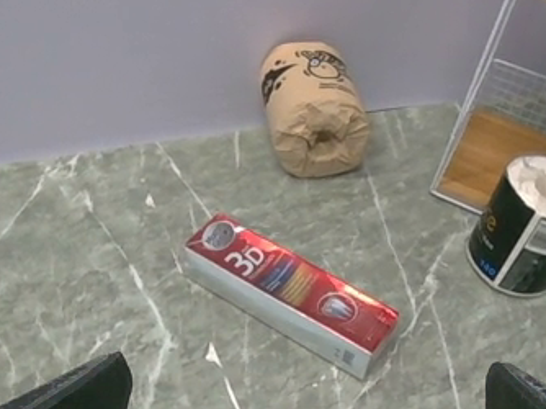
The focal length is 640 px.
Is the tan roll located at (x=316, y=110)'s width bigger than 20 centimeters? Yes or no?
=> no
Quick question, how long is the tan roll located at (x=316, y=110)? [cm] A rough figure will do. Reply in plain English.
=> Lengthwise, the tan roll located at (x=316, y=110) comes in at around 14 centimeters.
